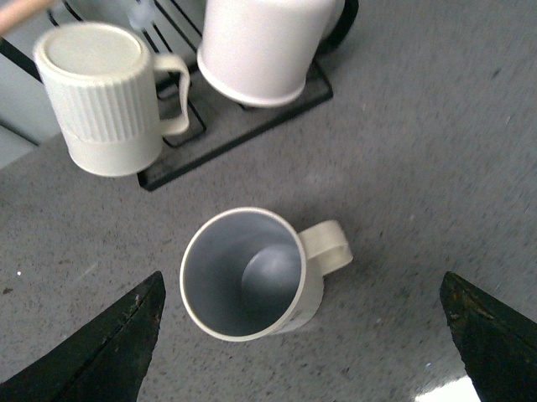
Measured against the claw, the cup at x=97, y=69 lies left.
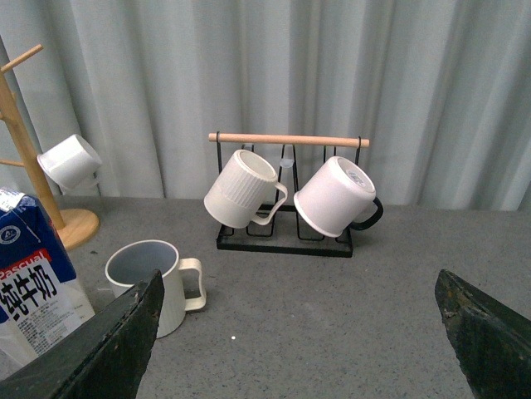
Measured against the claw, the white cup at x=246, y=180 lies left.
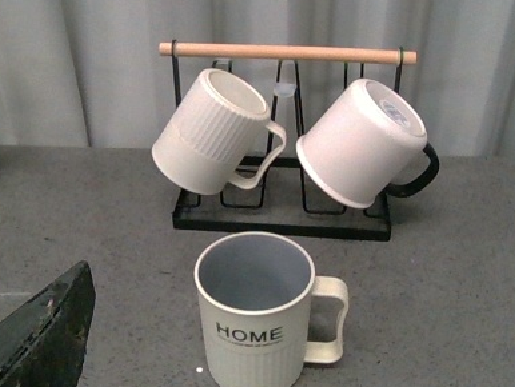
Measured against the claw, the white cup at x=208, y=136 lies left.
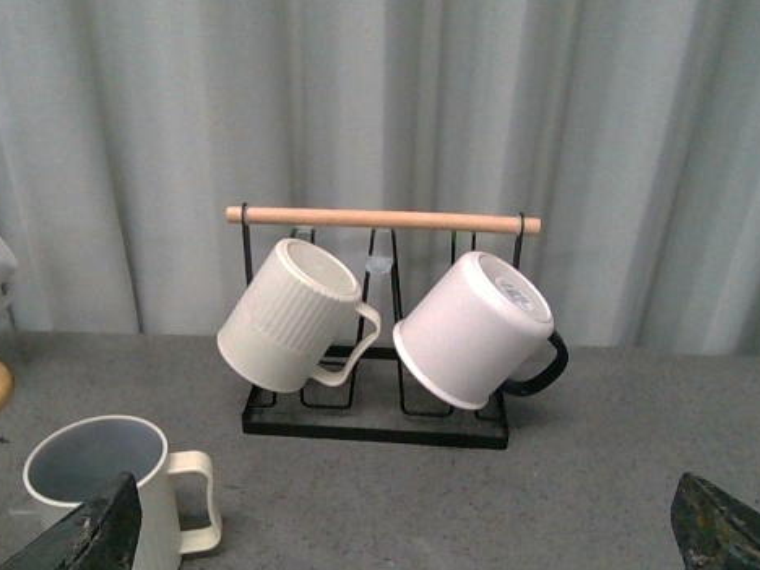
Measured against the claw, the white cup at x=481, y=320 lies right.
